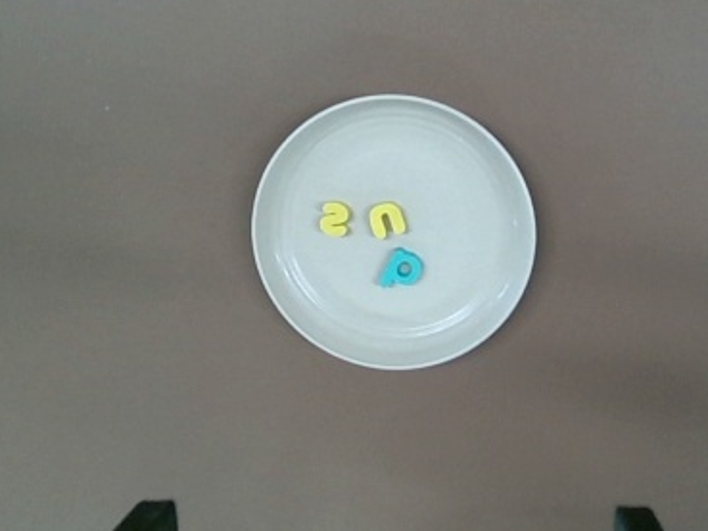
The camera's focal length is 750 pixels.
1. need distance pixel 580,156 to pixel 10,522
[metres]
0.561
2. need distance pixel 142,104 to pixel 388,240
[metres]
0.198
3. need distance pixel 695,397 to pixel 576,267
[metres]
0.141
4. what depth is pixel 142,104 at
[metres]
0.546
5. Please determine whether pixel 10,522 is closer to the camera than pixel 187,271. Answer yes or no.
no
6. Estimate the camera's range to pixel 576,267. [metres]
0.529
